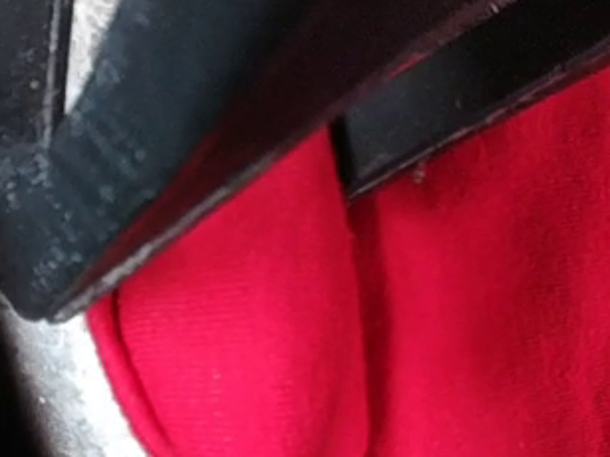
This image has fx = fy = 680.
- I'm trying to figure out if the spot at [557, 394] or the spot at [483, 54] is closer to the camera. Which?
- The spot at [557, 394] and the spot at [483, 54] differ in depth, and the closer of them is the spot at [483, 54].
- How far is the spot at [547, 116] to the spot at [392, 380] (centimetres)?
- The real-world distance between the spot at [547, 116] and the spot at [392, 380] is approximately 4.7 centimetres.
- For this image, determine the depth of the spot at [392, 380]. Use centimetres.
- From where the picture was taken, the spot at [392, 380] is about 9.8 centimetres away.
